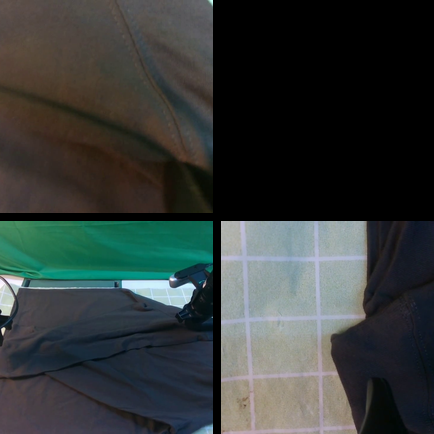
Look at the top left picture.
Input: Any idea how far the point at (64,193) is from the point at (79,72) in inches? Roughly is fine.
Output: 2
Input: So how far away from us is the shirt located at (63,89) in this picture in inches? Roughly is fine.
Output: 4
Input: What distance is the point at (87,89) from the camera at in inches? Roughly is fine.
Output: 4
